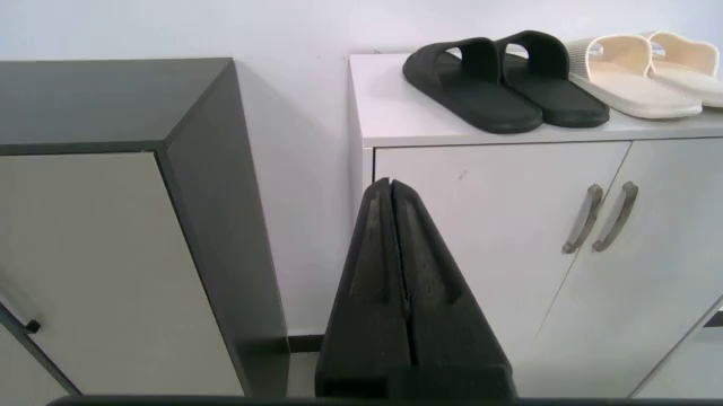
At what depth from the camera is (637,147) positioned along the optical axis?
1.216 ft

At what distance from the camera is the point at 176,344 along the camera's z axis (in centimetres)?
43.0

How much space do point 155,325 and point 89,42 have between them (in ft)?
1.27

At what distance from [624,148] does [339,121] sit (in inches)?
14.51

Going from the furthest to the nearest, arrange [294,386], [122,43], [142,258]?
[294,386], [122,43], [142,258]

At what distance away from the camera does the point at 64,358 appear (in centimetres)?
43.3

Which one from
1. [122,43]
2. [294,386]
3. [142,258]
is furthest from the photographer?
[294,386]

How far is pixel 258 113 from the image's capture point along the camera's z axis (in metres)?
0.56

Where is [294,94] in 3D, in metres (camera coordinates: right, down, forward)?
(-0.099, -0.169, 0.544)

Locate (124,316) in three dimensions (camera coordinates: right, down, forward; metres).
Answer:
(-0.256, 0.117, 0.396)

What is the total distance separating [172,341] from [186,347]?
0.02m

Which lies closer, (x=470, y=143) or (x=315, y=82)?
(x=470, y=143)

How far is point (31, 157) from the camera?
0.933 feet

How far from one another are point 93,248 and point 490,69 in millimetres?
446

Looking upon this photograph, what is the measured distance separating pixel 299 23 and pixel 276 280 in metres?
0.46

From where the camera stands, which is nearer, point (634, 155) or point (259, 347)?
point (634, 155)

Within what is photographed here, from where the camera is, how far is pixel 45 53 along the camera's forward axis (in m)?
0.49

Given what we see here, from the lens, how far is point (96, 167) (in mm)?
293

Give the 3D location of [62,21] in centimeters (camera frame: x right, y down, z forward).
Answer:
(-38.9, -24.4, 47.6)

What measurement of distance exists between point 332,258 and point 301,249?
65 millimetres

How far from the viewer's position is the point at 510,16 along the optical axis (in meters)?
0.50

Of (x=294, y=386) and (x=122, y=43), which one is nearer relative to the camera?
(x=122, y=43)

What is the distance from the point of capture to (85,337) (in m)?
0.41
